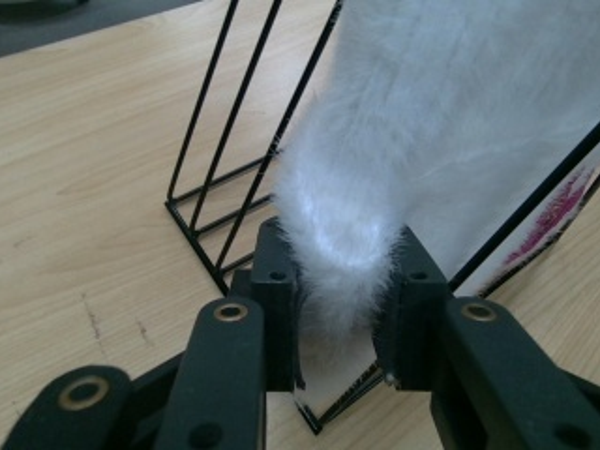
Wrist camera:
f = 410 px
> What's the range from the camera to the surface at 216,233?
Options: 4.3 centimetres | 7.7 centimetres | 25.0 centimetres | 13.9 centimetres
25.0 centimetres
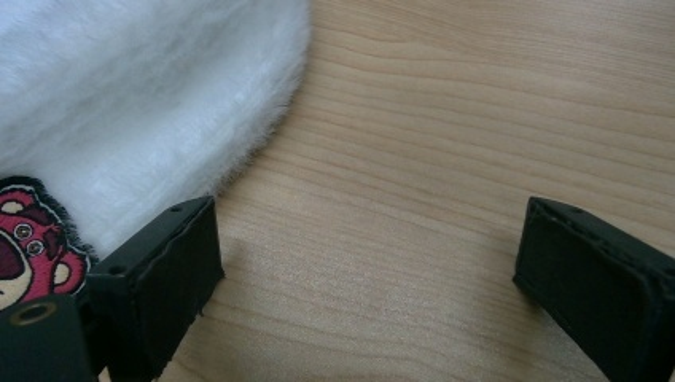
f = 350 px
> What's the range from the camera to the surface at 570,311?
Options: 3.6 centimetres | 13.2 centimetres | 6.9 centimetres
6.9 centimetres
